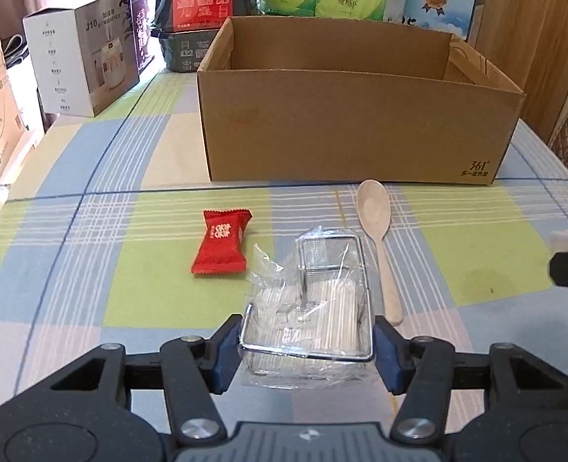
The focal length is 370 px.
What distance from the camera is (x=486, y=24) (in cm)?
67.3

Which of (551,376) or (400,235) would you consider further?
(400,235)

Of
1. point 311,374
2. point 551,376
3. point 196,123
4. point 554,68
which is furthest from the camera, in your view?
point 554,68

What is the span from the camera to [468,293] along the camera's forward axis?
11.53 inches

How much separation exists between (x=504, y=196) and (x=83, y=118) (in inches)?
24.18

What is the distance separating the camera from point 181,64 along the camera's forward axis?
1.972 ft

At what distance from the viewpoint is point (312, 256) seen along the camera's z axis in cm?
17.0

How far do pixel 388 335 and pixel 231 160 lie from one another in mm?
292

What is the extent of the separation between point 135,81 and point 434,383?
0.663 m

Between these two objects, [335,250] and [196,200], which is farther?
[196,200]

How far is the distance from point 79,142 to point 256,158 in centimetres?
28.4

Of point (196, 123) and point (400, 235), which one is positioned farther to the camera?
point (196, 123)

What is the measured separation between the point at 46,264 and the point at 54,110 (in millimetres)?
350

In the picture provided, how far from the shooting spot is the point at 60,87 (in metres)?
0.478

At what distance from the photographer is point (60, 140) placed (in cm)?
46.5

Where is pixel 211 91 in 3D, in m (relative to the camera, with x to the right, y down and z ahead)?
(-0.067, -0.127, 0.316)

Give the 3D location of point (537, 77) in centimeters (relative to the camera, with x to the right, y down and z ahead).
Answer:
(69.6, -43.1, 78.1)

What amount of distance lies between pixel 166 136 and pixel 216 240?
22.9 cm

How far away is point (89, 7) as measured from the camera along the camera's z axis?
0.402 m

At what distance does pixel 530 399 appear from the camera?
0.059 meters

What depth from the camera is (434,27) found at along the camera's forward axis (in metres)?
0.562

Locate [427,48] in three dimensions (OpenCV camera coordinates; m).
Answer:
(0.209, -0.273, 0.470)

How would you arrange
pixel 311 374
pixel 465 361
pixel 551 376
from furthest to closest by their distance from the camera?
1. pixel 311 374
2. pixel 465 361
3. pixel 551 376
